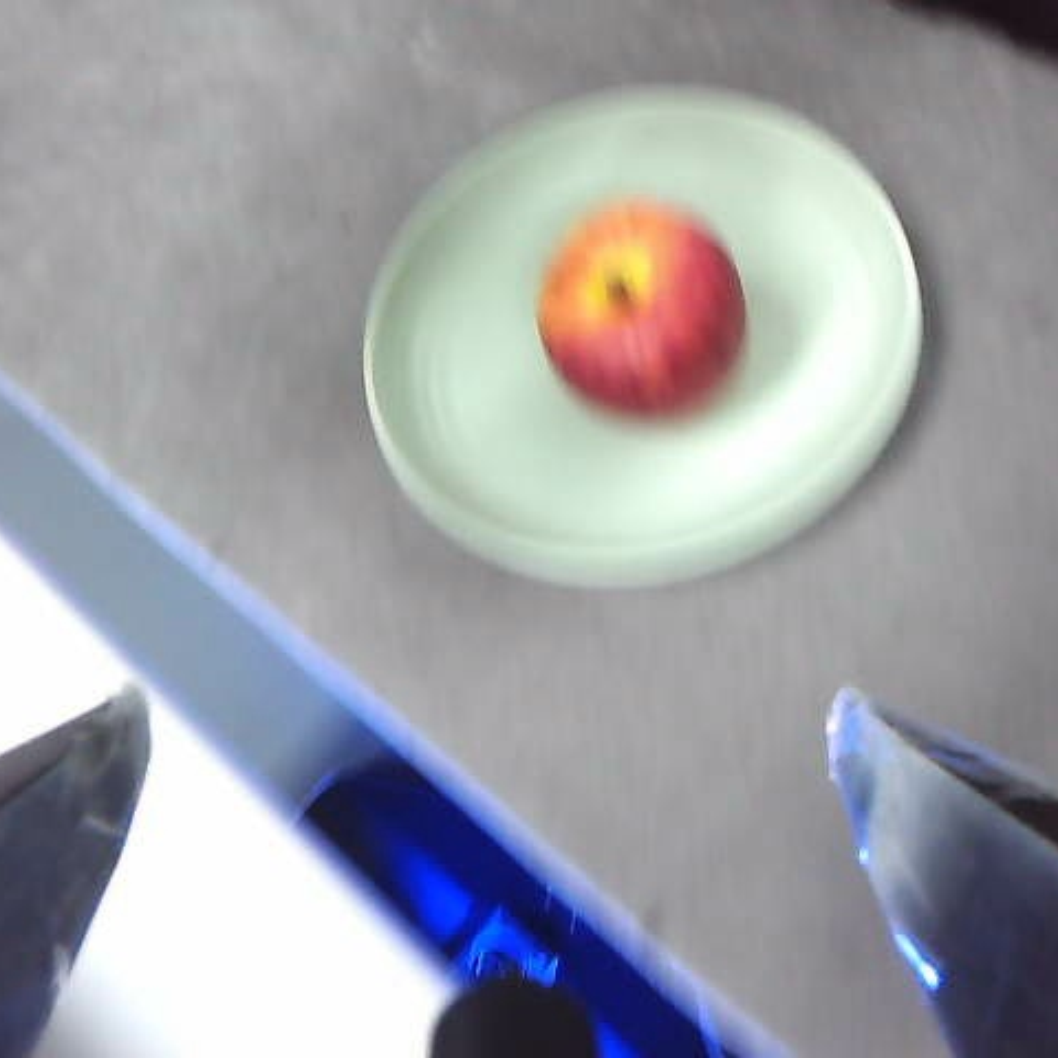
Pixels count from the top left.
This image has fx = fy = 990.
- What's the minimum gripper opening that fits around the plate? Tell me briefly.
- I'd put it at 203 mm.
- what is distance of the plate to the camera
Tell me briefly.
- Somewhere near 387 mm.
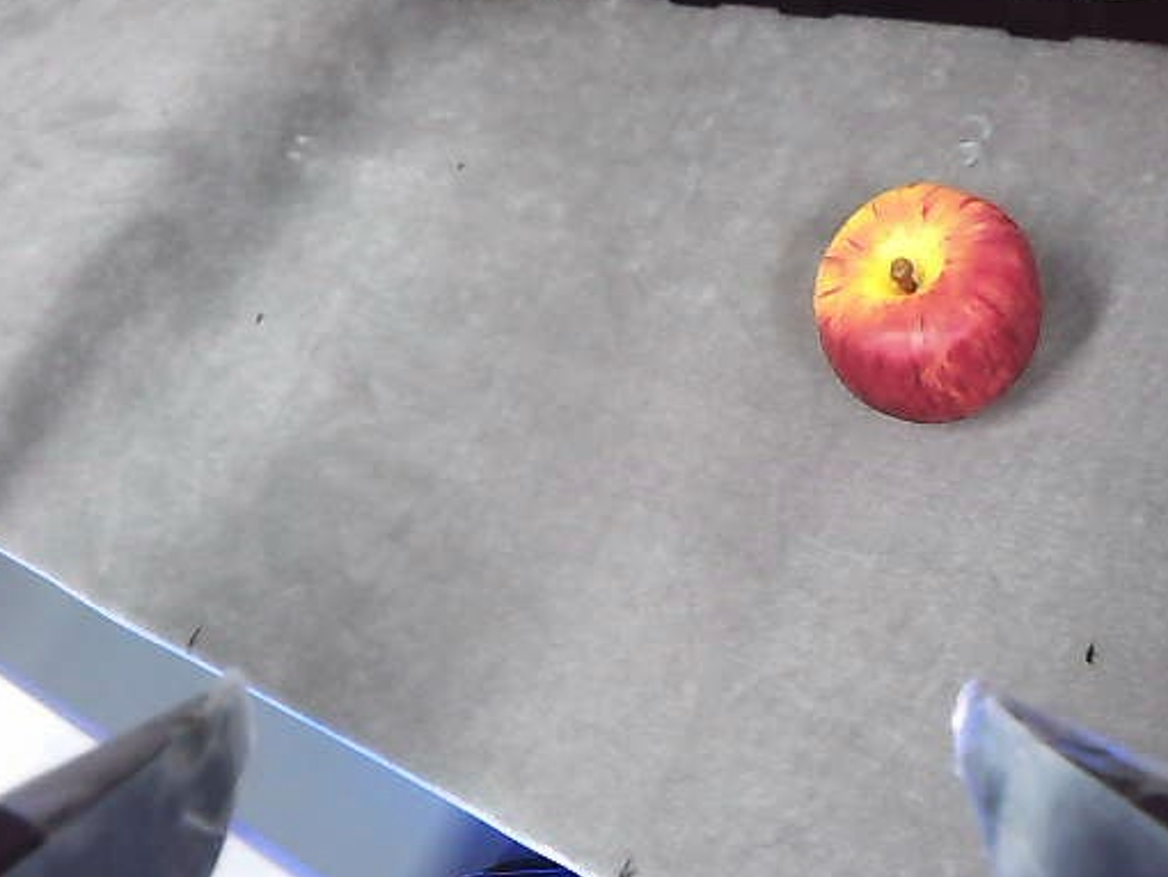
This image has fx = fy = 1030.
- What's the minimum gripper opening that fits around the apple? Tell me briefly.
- I'd put it at 68 mm.
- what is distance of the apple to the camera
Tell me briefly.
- Somewhere near 312 mm.
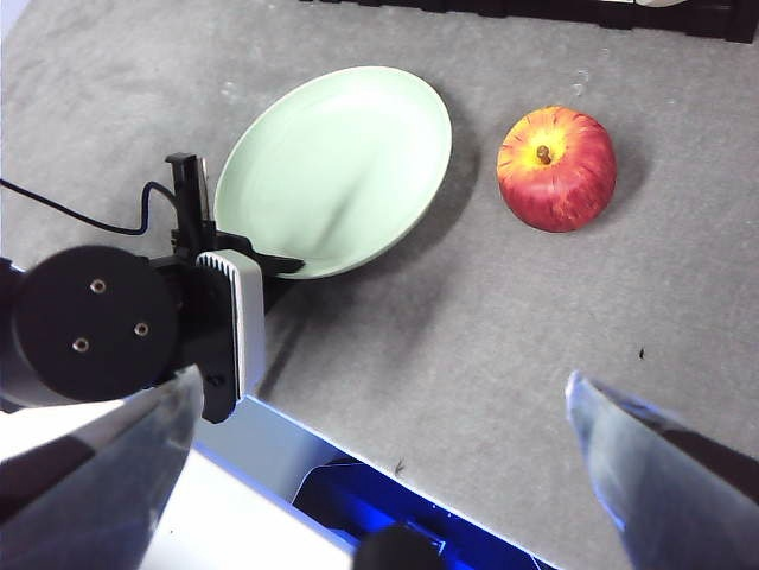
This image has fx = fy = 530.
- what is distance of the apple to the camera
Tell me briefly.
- Somewhere near 308 mm.
